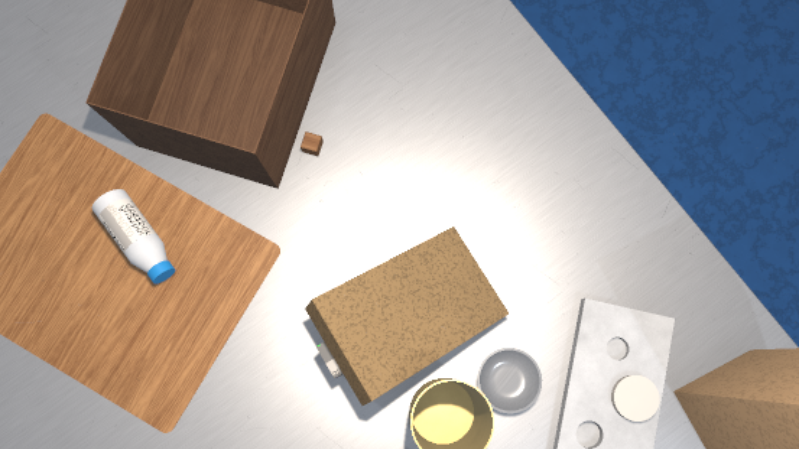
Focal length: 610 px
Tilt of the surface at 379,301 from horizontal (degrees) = 22
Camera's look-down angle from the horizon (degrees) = 77
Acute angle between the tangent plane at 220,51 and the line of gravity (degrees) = 90
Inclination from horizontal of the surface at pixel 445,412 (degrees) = 0
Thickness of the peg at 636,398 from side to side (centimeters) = 5.4
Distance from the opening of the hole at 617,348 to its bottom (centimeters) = 0.9
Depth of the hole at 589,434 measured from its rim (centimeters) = 1.2
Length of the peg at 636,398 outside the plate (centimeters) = 1.0
